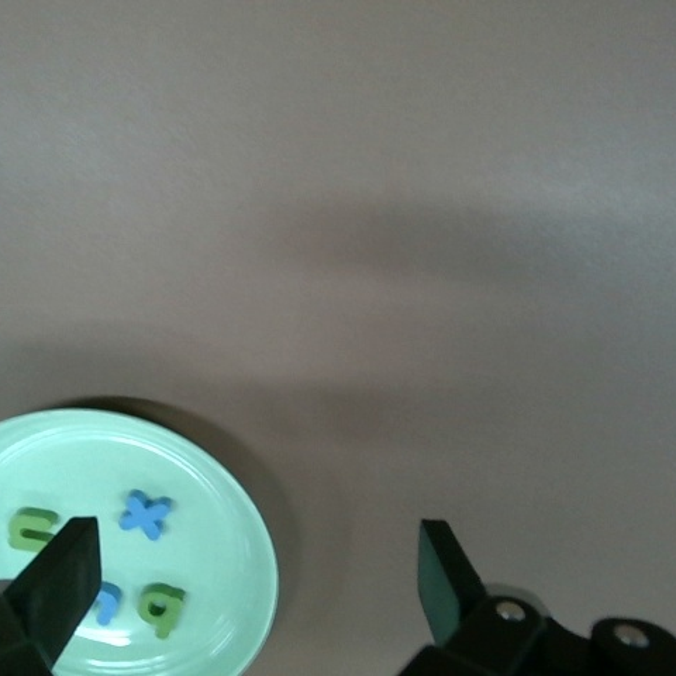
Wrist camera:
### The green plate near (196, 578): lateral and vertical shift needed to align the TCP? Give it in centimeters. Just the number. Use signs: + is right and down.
[-4.7, +8.9]

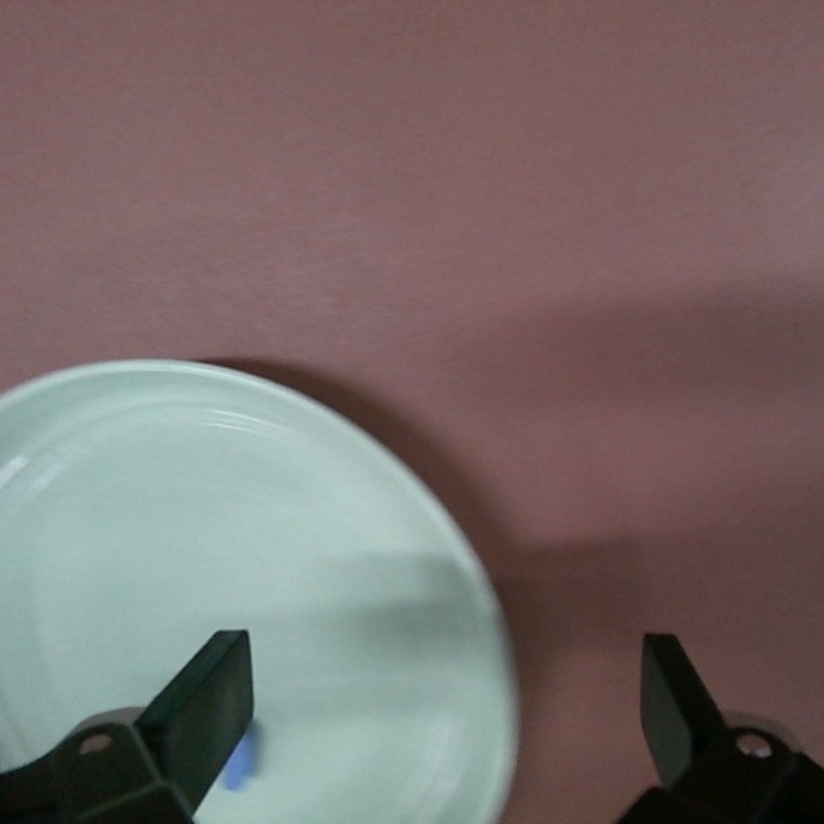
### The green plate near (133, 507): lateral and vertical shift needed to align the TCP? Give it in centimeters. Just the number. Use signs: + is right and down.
[-10.2, -3.0]

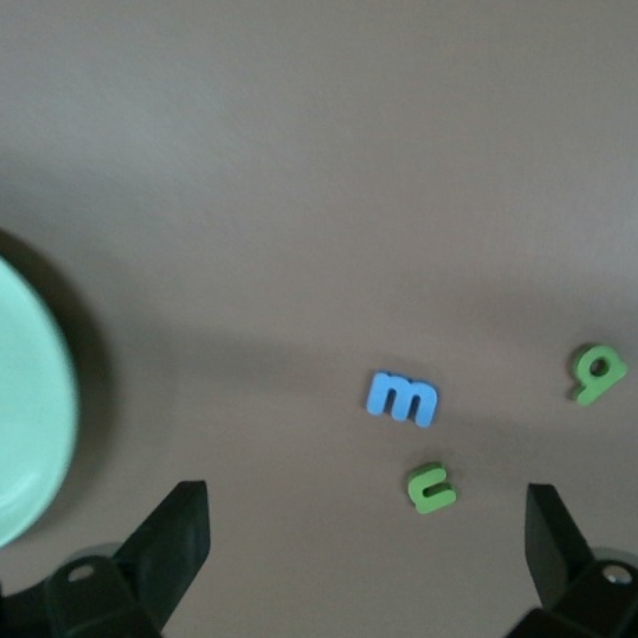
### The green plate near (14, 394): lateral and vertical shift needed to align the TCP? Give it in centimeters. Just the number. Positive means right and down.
[-20.3, -0.4]

